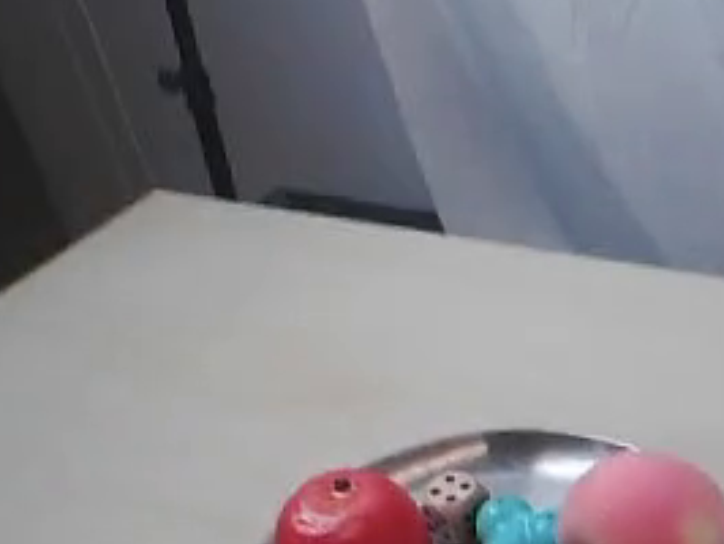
### Find the depth of the red fruit located at (x=352, y=539). Round it.
About 0.6 metres.

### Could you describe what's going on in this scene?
A shiny metal dish sits on a pale tabletop, holding a red round fruit-like object, a die with dark dots, something bright turquoise and a pink rounded object. Behind the table are a pale curtain and a dim corner with a dark upright pole.

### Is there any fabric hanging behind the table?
Yes, a pale, sheer-looking curtain hangs behind the table.

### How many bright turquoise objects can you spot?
Just one.

### how far away is the spot at (x=371, y=58) from the camera in this shot
Round it.
The camera is 1.4 metres from the spot at (x=371, y=58).

